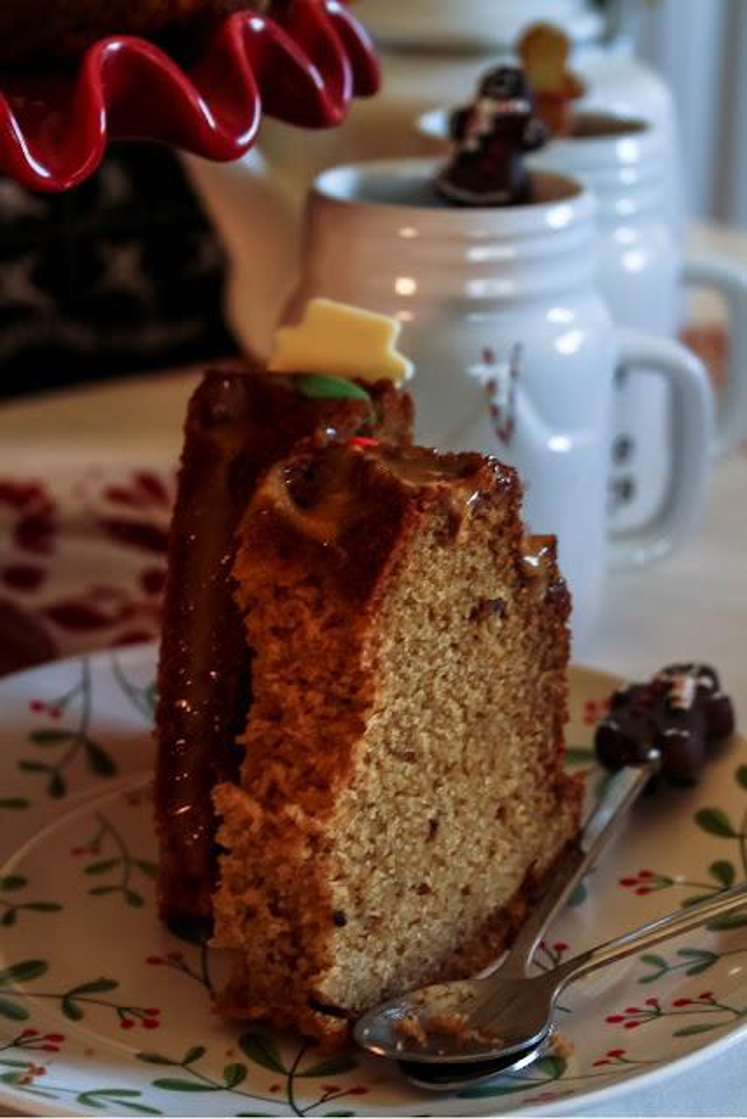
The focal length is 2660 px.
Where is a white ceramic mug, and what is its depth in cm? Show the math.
Location: (511, 347)
Endpoints: (354, 168), (676, 542)
Apparent span = √((676 - 354)² + (542 - 168)²) = 494 px
True span ≈ 10.5 cm
Depth = focal length × true span / apparent span = 2660 × 10.5 / 494 = 56.5 cm
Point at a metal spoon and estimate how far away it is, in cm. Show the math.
Location: (518, 953)
Endpoints: (403, 1058), (658, 754)
Apparent span = √((658 - 403)² + (1058 - 754)²) = 397 px
True span ≈ 7.0 cm
Depth = focal length × true span / apparent span = 2660 × 7.0 / 397 = 46.9 cm
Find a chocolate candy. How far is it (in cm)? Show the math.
Location: (494, 144)
Endpoints: (474, 205), (516, 67)
Apparent span = √((516 - 474)² + (205 - 67)²) = 144 px
True span ≈ 3.1 cm
Depth = focal length × true span / apparent span = 2660 × 3.1 / 144 = 57.3 cm
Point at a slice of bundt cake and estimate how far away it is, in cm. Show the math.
Location: (387, 729)
Endpoints: (340, 1039), (424, 451)
Apparent span = √((424 - 340)² + (1039 - 451)²) = 594 px
True span ≈ 10.1 cm
Depth = focal length × true span / apparent span = 2660 × 10.1 / 594 = 45.2 cm
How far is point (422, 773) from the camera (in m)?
0.457
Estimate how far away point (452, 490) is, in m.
0.444
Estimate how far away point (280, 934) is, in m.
0.452
